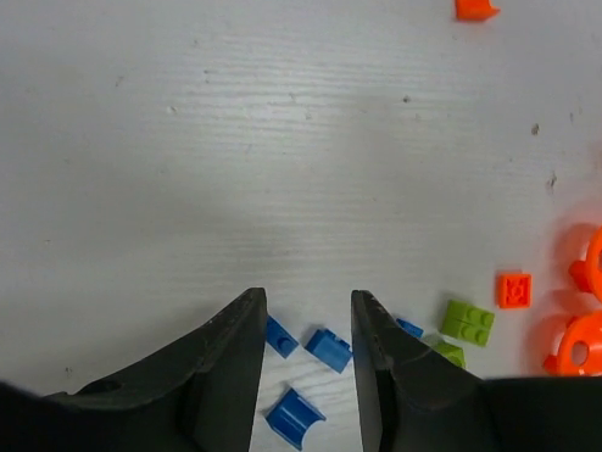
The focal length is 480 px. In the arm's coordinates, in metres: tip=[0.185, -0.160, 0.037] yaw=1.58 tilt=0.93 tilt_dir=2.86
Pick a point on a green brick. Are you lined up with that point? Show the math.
Green brick: pixel (467, 321)
Where the gripper would land, going straight down: (283, 288)
Error right in the image ~ 0.078 m
Error up in the image ~ -0.017 m
Image right, in the arm's axes = (cos(yaw), sin(yaw)) = (cos(1.58), sin(1.58)) = (-0.009, 1.000)
Image up, in the arm's axes = (-sin(yaw), cos(yaw)) = (-1.000, -0.009)
Move = error right * image right + error up * image up = 0.078 * (-0.009, 1.000) + (-0.017) * (-1.000, -0.009) = (0.016, 0.078) m
New position = tip + move = (0.185, -0.160) + (0.016, 0.078) = (0.201, -0.082) m
Length of the move = sqrt(0.016**2 + 0.078**2) = 0.080 m
Lined up (within 0.02 m)? 0.080 >= 0.02, so no
